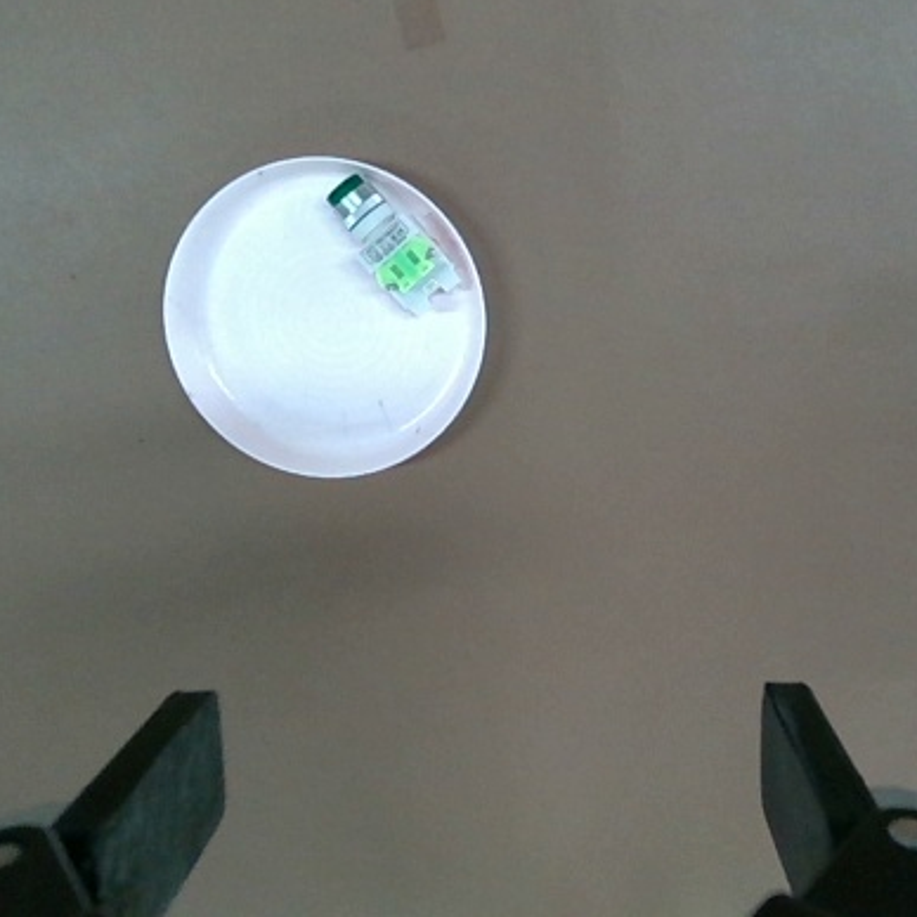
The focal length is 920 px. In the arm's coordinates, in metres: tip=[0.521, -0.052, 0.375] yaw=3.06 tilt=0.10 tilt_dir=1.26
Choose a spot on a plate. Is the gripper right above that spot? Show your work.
Plate: pixel (298, 360)
Where the gripper would land: (553, 345)
Gap right in the image ≈ -0.152 m
Gap up in the image ≈ -0.006 m
Image right, in the arm's axes = (cos(yaw), sin(yaw)) = (cos(3.06), sin(3.06)) = (-0.997, 0.082)
Image up, in the arm's axes = (-sin(yaw), cos(yaw)) = (-0.082, -0.997)
Move = gap right · image right + gap up · image up = -0.152 · (-0.997, 0.082) + (-0.006) · (-0.082, -0.997) = (0.152, -0.006) m
Goal = tip + move = (0.521, -0.052) + (0.152, -0.006) = (0.673, -0.058) m
Distance to move = √(0.152² + (-0.006)²) = 0.152 m
Lined up (within 0.02 m)? 0.152 ≥ 0.02, so no
